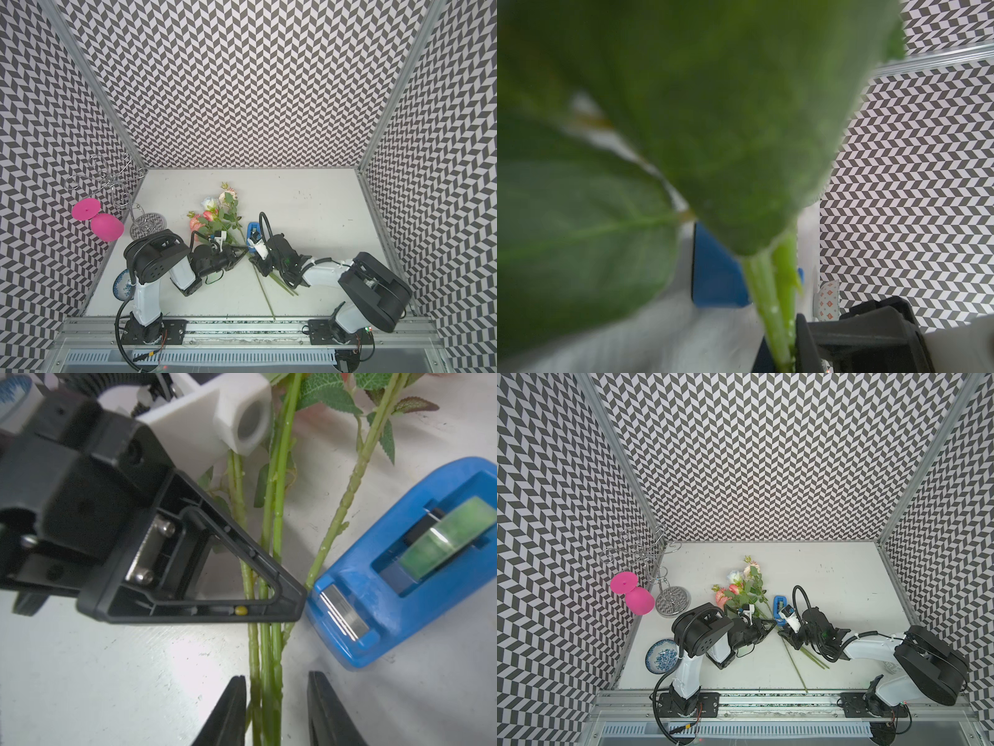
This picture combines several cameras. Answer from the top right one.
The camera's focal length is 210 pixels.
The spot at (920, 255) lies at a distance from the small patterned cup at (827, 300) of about 343 millimetres.
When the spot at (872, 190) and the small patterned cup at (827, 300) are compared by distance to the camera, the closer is the small patterned cup at (827, 300).
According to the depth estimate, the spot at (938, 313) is 525 millimetres from the camera.
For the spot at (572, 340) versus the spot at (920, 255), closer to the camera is the spot at (572, 340).
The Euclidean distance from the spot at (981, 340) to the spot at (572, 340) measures 158 millimetres.
